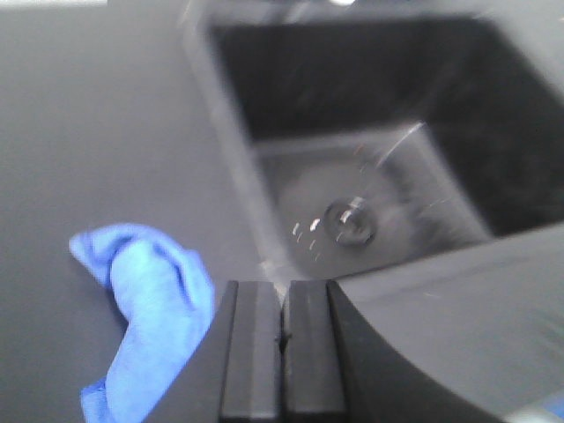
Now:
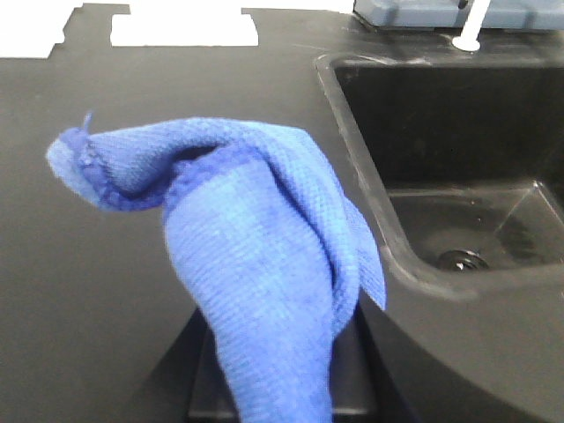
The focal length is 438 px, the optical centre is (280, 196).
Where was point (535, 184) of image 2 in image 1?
[416, 124]
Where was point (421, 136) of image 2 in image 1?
[305, 90]
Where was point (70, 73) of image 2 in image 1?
out of view
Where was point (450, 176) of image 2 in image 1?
[336, 126]
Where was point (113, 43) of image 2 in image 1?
out of view
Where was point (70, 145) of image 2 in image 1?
moved
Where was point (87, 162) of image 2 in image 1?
moved
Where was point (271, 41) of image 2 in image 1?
out of view
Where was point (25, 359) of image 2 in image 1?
out of view
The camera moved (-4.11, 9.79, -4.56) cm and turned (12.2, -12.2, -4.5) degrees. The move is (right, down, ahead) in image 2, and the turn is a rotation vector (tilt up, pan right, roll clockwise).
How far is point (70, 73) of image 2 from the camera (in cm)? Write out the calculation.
Same point in image 1: out of view, so can't triangulate
Estimated depth ≈ 58.7 cm
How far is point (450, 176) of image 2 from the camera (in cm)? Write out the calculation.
Same point in image 1: (336, 126)
Lens distortion: small
Without the rotation = (336, 126) rotated by (-12.2, 12.2, 4.5) degrees = (436, 228)
Disparity in y = 228 - 176 = 52 px
Pixels from centre = 228 - 196 = 32 px
Depth = (focal length * move down - pixels from centre * move ahead) / disparity = (438 * 9.79 - 32 * (-4.56)) / 52 = (4288.02 - (-145.92)) / 52 = 4433.94 / 52 = 85.3 cm
